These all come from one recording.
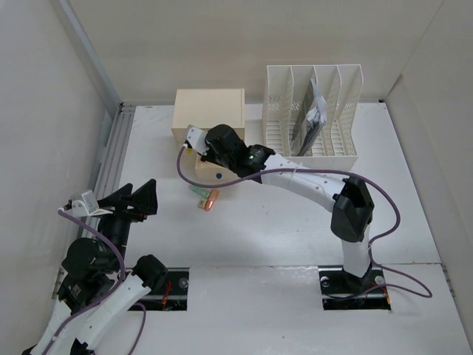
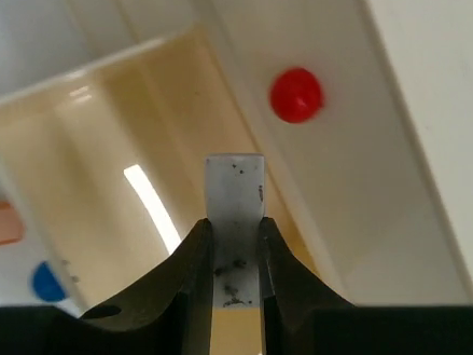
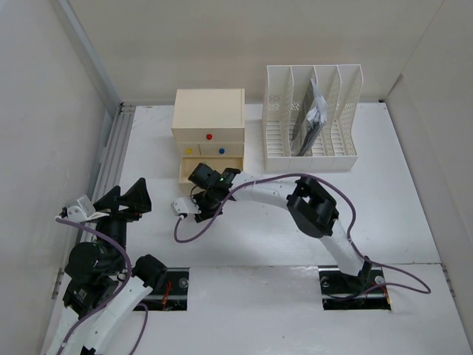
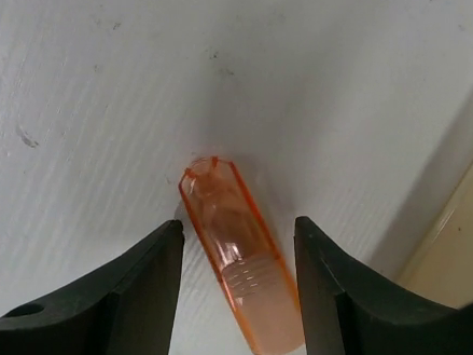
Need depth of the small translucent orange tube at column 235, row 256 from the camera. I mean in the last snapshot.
roughly 148 millimeters
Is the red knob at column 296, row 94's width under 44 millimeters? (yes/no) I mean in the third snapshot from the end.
yes
